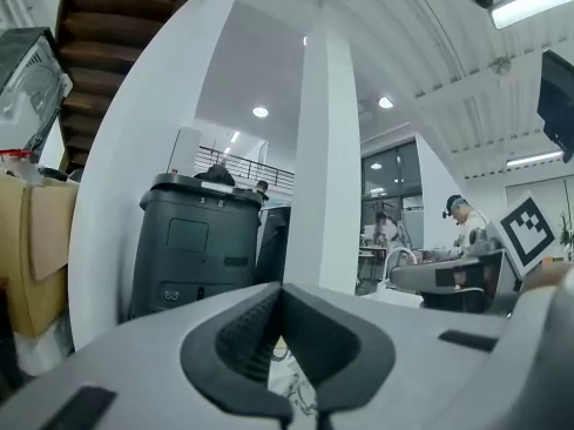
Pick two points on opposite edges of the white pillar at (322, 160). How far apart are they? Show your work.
Real size ~ 29.6 cm
Edges: (296, 158), (360, 164)
Apparent size = sqrt((360 - 296)**2 + (164 - 158)**2) = 64 px
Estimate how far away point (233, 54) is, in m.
3.596
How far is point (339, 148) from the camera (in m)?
0.697
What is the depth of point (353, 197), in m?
0.702
